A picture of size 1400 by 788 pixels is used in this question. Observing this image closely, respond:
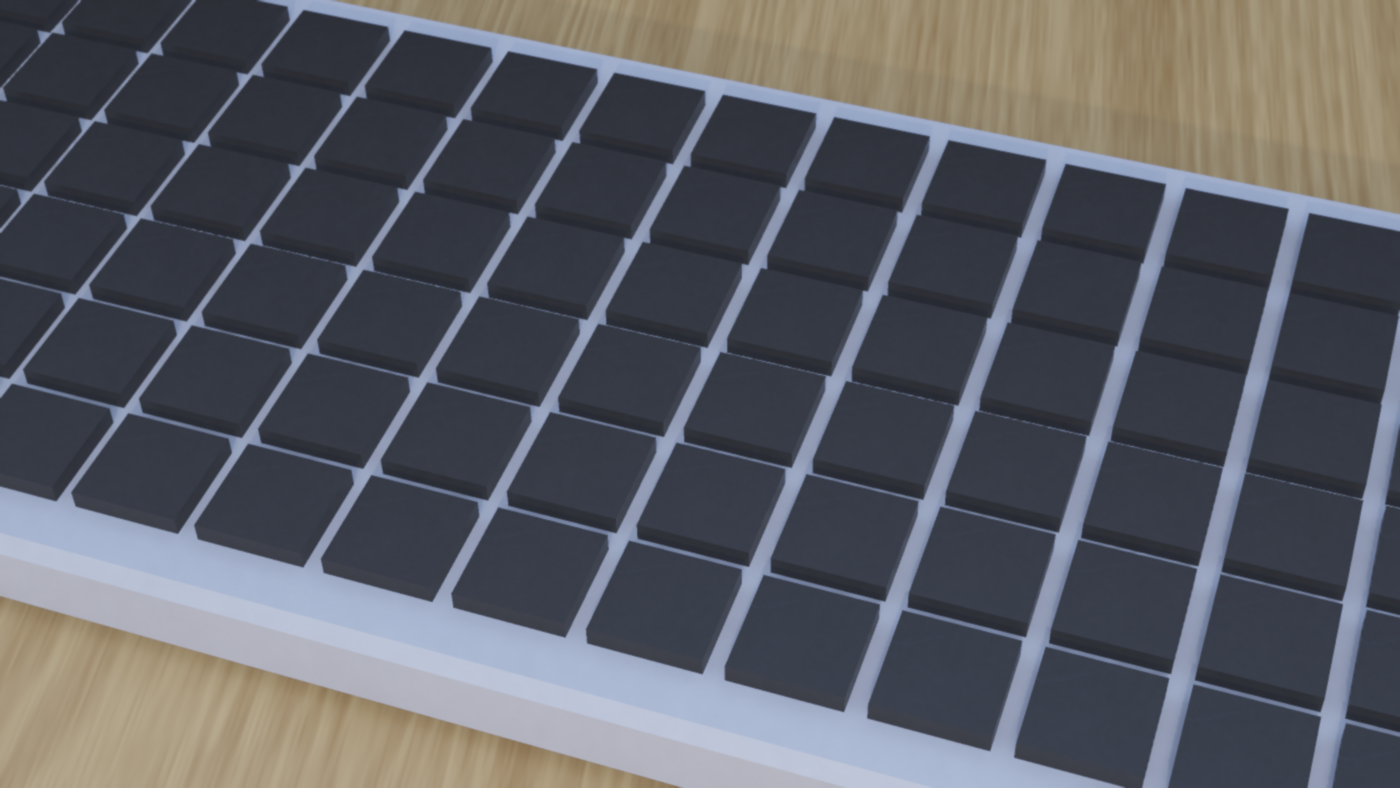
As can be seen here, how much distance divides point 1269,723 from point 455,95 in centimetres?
16.9

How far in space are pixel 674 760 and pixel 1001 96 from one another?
0.16 meters

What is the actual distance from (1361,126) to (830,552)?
0.479ft

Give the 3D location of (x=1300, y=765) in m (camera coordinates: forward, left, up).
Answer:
(0.279, -0.073, -0.045)

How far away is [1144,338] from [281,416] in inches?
4.91

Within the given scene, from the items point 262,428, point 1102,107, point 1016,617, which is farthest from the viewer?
point 1102,107

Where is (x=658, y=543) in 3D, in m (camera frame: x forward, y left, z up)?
(0.310, 0.006, -0.020)

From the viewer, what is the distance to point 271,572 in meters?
0.31

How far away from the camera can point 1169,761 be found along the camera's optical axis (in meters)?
0.28

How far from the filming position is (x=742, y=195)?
35.6 cm

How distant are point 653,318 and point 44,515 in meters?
0.09

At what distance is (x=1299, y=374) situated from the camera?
1.073 feet

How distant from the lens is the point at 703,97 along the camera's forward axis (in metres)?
0.37

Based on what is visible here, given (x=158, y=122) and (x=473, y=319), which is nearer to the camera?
(x=473, y=319)

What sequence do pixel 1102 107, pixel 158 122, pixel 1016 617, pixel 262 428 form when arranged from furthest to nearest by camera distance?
1. pixel 1102 107
2. pixel 158 122
3. pixel 262 428
4. pixel 1016 617

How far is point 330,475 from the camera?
31.6 cm

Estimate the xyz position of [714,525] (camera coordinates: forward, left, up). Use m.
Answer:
(0.308, -0.002, -0.018)

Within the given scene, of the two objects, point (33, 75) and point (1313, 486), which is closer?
point (1313, 486)

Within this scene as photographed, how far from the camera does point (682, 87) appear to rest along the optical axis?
1.230 feet

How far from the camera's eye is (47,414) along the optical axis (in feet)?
1.07

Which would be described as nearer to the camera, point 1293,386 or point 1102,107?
point 1293,386

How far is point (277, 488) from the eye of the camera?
31.4 centimetres

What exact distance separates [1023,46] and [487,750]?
0.573 feet
